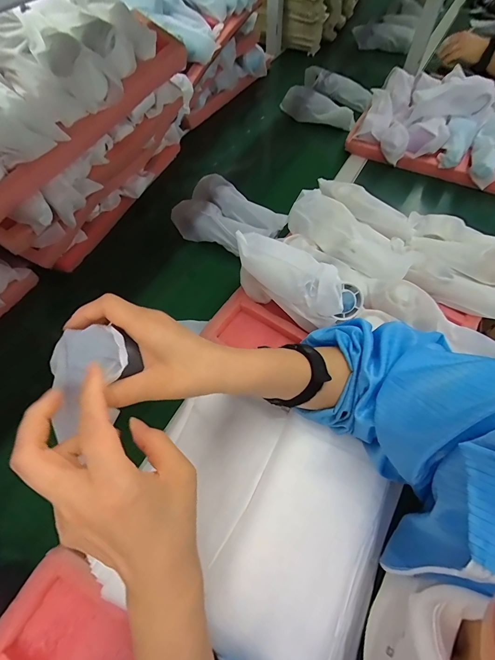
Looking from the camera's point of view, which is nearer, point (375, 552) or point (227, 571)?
point (227, 571)

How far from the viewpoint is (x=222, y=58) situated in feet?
2.545

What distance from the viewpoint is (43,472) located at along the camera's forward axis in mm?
184

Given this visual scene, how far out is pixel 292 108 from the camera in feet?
2.703

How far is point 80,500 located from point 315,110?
0.933 meters

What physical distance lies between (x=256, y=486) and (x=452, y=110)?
0.863m

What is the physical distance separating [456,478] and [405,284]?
0.975ft

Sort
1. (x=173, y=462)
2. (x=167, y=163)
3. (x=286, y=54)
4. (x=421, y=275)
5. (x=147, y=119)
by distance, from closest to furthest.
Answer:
(x=173, y=462) < (x=421, y=275) < (x=147, y=119) < (x=167, y=163) < (x=286, y=54)

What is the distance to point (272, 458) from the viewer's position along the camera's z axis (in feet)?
1.230

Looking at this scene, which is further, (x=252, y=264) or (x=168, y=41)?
(x=168, y=41)

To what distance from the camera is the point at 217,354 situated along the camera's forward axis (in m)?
0.266

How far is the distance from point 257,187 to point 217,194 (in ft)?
2.204

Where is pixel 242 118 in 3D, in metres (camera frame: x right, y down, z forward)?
(-0.016, -0.643, 0.970)

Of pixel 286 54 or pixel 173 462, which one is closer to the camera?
pixel 173 462

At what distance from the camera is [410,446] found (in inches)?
11.30

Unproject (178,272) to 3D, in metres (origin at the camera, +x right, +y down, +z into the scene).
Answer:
(-0.168, -0.140, 0.781)

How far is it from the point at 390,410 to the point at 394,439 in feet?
0.091

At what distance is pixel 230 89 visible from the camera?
33.61 inches

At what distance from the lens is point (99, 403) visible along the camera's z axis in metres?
0.197

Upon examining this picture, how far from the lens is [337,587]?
31.4 cm

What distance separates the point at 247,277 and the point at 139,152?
0.361m

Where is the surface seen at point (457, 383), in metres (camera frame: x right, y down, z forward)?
(0.173, 0.044, 0.263)

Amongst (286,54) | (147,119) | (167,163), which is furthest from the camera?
(286,54)
